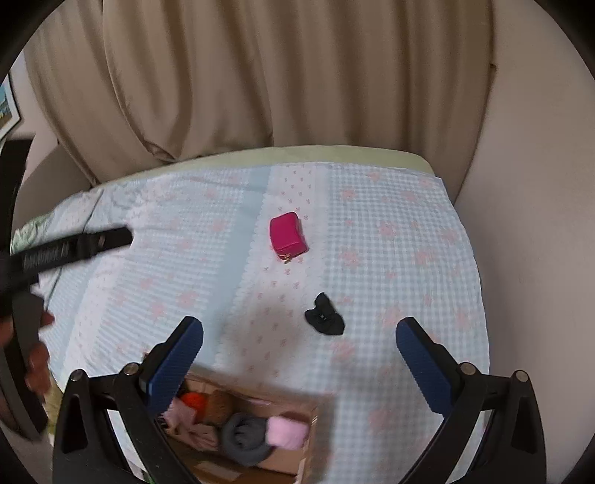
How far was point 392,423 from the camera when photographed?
0.926 ft

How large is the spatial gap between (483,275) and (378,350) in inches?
19.41

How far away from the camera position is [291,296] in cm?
45.5

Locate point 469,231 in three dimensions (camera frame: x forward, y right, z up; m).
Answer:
(0.653, 0.622, 0.084)

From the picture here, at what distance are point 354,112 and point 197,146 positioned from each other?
631 mm

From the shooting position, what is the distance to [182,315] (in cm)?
45.3

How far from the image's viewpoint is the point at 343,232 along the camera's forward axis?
52.5 centimetres

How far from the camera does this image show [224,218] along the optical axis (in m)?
0.601

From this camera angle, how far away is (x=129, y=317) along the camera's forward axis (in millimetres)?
457

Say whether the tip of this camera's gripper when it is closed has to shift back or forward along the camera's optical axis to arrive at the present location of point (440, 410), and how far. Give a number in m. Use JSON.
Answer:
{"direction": "back", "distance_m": 0.072}

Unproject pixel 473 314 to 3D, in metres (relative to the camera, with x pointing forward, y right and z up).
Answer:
(0.358, 0.364, -0.124)

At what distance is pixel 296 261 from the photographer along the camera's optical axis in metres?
0.498

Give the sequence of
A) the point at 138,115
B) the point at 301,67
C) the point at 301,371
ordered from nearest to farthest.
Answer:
the point at 301,371, the point at 301,67, the point at 138,115

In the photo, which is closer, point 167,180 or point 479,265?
point 479,265

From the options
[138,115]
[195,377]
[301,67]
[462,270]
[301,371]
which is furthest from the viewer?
[138,115]

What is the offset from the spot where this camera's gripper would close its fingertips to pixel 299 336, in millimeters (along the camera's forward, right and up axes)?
(276, 2, -116)

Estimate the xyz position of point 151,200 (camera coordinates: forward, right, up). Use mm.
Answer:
(720, -556, 205)

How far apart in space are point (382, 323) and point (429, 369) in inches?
13.83

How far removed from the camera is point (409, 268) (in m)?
0.449

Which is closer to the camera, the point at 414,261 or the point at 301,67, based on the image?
the point at 414,261

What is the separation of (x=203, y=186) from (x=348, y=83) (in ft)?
1.954

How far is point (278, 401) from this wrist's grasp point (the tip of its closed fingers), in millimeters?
211

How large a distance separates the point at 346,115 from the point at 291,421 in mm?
854

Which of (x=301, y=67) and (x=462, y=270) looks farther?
(x=301, y=67)

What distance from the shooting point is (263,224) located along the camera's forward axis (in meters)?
0.571

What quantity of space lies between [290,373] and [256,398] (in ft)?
0.356

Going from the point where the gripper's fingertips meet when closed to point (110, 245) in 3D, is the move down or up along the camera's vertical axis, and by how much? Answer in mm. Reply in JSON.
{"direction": "up", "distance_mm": 43}
